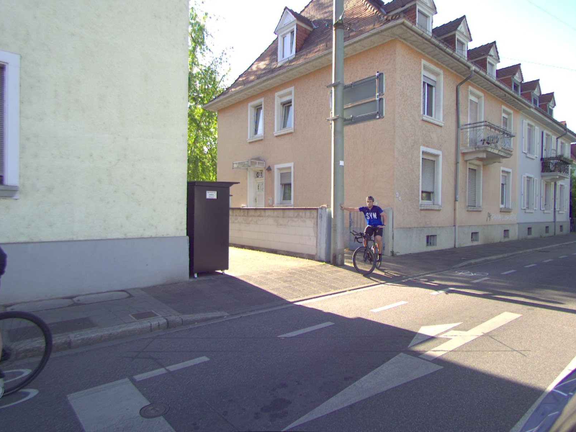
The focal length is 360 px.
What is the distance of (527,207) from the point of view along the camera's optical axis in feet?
71.4

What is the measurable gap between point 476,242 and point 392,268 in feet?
30.1

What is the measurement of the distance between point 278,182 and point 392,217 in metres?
6.38

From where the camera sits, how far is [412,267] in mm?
10104

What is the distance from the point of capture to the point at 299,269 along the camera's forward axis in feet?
28.5

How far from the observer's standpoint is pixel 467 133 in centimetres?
1590

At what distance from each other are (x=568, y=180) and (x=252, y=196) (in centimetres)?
2560

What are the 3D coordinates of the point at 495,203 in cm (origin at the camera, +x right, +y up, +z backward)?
(1044, 59, -1835)

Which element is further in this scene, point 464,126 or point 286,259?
point 464,126

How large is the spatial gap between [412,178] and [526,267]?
4377mm

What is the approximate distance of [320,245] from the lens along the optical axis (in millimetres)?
10075

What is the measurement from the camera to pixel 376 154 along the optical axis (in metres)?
12.8

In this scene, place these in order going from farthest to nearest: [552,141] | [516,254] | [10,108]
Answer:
[552,141] > [516,254] > [10,108]

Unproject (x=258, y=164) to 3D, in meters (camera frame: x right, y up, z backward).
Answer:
(-1.44, 2.40, -17.20)

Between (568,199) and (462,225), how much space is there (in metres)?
19.0

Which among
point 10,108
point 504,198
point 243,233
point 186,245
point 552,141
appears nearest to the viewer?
point 10,108

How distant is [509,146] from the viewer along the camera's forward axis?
1688cm

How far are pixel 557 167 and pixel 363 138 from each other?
18.6 metres

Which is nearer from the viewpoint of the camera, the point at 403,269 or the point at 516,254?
the point at 403,269

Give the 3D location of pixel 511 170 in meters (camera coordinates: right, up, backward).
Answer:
(12.27, 2.41, -20.12)

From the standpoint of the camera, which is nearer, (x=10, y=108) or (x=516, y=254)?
(x=10, y=108)

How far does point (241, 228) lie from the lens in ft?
42.8

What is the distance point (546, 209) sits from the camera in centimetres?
2448
